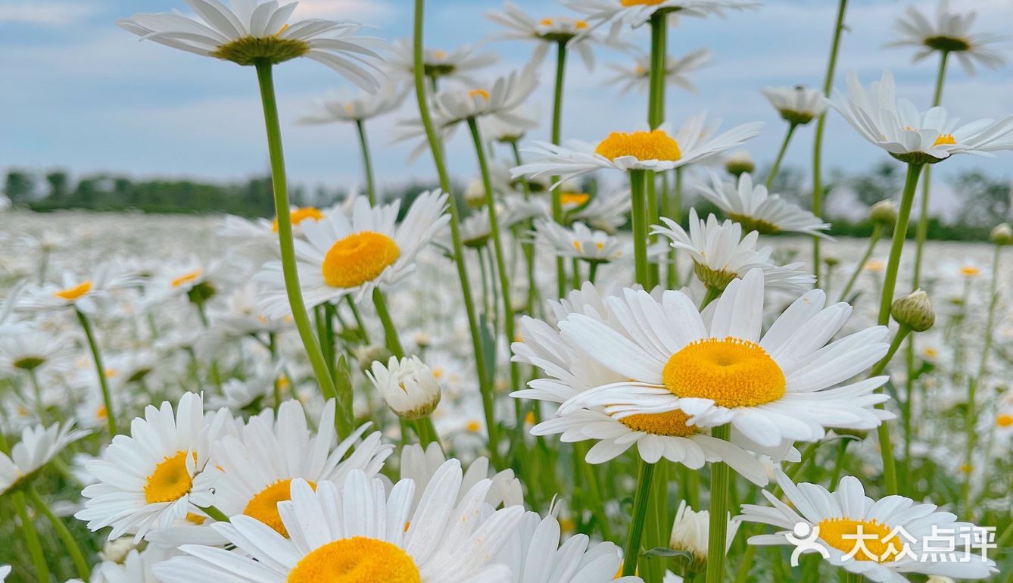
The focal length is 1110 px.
For the daisy flower @ <733, 363> versus the flower bud @ <406, 386>, the deeper object is the flower bud.
Measured across, the flower bud @ <406, 386> comes to 1.7 cm.
Given the yellow disc floret @ <724, 373> and the tall daisy stem @ <287, 232>, the farther one from the lens is the tall daisy stem.
